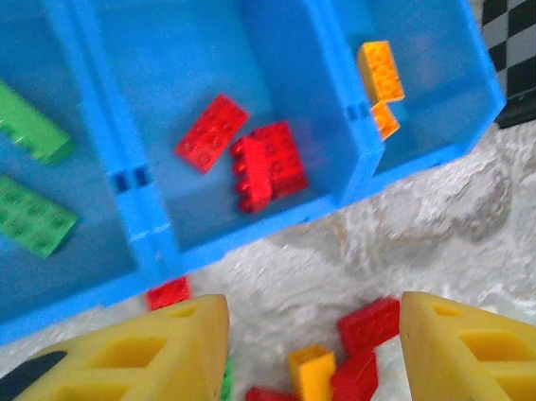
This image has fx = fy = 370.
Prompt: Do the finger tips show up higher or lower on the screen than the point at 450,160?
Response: lower

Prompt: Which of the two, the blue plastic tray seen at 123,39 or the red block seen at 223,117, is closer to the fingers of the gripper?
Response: the red block

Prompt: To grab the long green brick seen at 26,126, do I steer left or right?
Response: left

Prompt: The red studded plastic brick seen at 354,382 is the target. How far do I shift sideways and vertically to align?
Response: 0.035 m to the right; 0.204 m down

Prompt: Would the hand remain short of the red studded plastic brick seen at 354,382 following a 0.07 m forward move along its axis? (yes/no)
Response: yes

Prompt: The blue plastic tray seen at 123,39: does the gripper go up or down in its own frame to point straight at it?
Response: up

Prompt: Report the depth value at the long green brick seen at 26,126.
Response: around 0.247 m

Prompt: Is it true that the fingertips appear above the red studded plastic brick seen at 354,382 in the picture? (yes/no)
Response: yes

